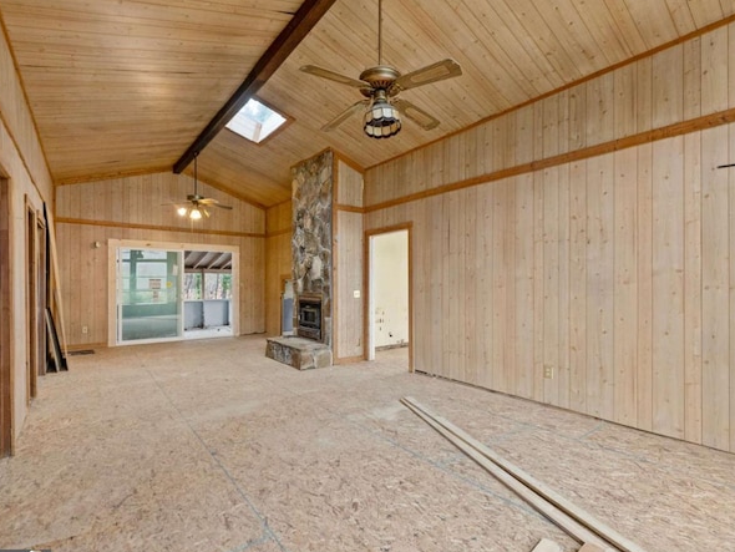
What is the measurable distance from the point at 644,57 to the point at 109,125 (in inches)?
251

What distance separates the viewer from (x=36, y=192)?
191 inches

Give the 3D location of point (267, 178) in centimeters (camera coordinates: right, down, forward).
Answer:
(-218, -211, 826)

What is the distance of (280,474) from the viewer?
268 cm

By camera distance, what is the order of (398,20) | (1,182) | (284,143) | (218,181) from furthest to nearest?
(218,181)
(284,143)
(398,20)
(1,182)

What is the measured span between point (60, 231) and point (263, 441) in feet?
23.4

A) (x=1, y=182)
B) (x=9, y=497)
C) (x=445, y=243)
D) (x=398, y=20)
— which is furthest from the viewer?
(x=445, y=243)

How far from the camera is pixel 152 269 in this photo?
28.1 ft

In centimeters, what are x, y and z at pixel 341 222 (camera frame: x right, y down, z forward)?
(-43, -90, 645)

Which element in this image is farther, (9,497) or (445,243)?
(445,243)

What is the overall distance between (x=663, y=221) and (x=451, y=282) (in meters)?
2.40

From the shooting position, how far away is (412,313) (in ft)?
19.0

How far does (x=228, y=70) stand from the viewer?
4.52 metres

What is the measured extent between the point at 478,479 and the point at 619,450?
4.41ft

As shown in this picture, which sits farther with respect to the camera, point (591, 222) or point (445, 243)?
point (445, 243)

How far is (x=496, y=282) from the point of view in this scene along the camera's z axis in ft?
15.4

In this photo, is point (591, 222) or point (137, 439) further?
point (591, 222)

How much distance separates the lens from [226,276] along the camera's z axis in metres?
11.5

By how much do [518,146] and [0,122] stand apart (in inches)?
187

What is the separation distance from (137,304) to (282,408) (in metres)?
6.03

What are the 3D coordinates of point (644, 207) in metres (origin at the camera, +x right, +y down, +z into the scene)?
(2.51, -0.62, 3.52)

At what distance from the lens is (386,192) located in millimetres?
6248

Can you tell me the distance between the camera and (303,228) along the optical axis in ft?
23.1
